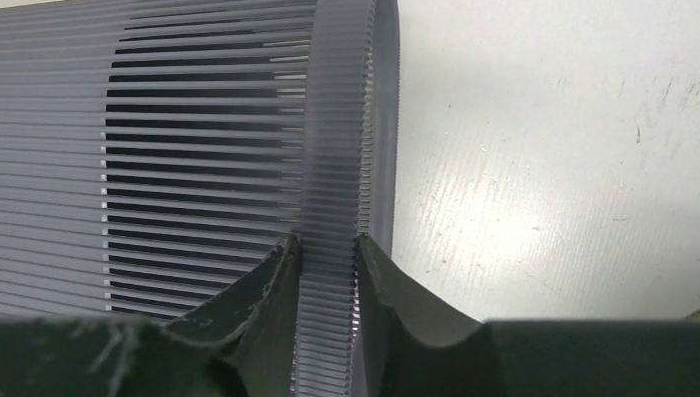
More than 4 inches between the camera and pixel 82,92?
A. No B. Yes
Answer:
B.
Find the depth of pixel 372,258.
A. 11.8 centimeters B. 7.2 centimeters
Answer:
A.
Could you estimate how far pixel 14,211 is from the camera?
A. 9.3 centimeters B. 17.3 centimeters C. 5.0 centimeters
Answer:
B.
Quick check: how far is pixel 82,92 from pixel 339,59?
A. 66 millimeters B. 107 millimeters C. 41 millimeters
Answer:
B.
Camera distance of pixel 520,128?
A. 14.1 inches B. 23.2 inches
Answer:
A.
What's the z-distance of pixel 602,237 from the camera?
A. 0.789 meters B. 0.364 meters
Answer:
B.
